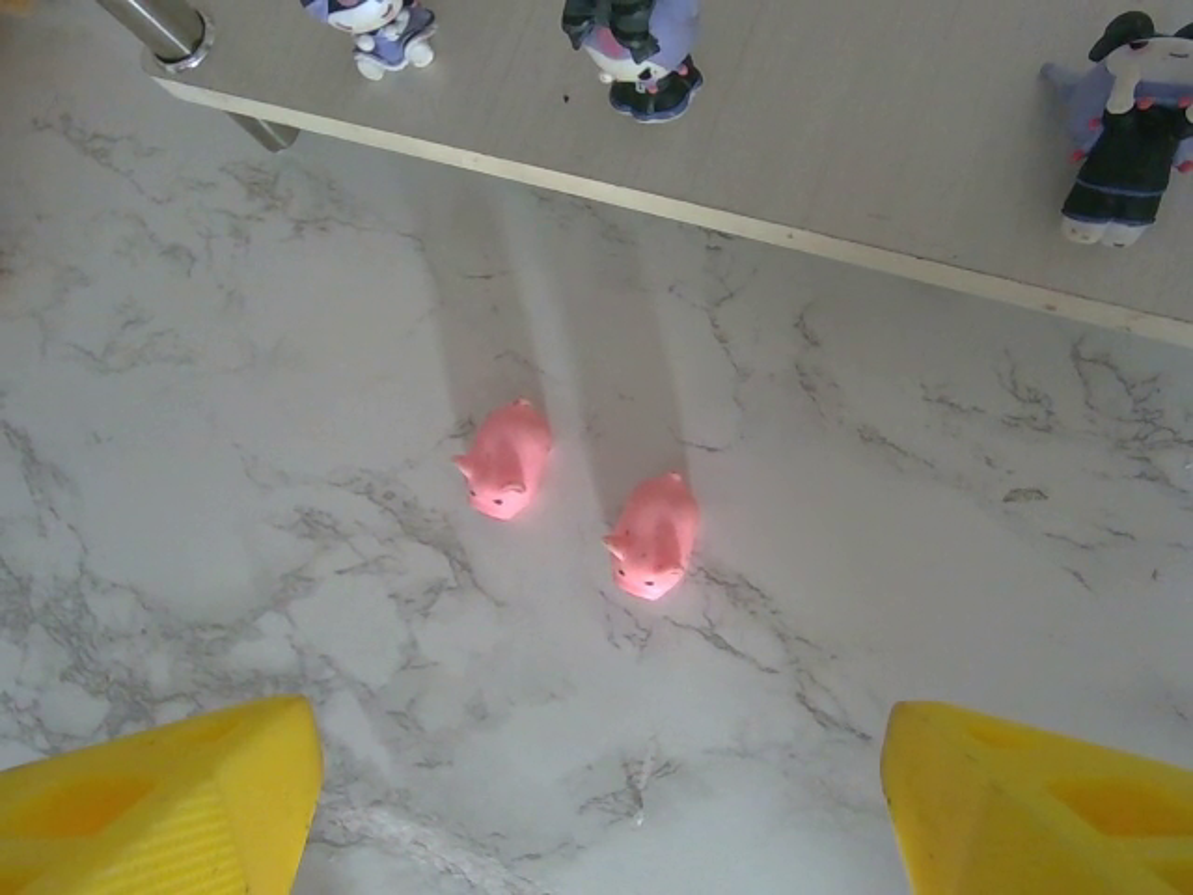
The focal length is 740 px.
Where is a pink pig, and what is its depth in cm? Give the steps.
Pixel: (504, 467)
Edge pixels: (472, 506), (541, 418)
Apparent size = √((541 − 472)² + (506 − 418)²) = 112 px
Real size ≈ 4.5 cm
Depth = focal length × real size ÷ apparent size = 740 × 4.5 ÷ 112 = 29.7 cm
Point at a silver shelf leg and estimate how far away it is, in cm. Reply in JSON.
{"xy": [183, 51], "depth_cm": 30.8}
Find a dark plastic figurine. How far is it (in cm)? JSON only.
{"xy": [640, 41], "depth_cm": 21.2}
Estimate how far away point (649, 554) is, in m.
0.270
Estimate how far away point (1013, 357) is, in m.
0.278
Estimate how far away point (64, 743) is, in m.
0.340
